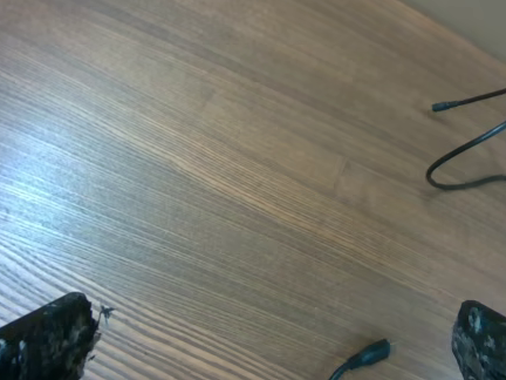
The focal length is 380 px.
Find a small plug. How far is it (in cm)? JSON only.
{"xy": [375, 352], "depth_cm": 35.0}
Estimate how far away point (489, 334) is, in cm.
8.1
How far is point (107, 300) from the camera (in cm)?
31.6
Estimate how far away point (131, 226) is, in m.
0.34
